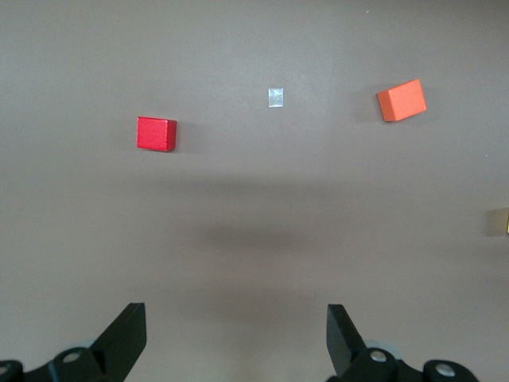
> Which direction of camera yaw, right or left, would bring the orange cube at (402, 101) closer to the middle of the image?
right
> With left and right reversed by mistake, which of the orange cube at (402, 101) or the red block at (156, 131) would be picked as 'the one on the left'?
the orange cube
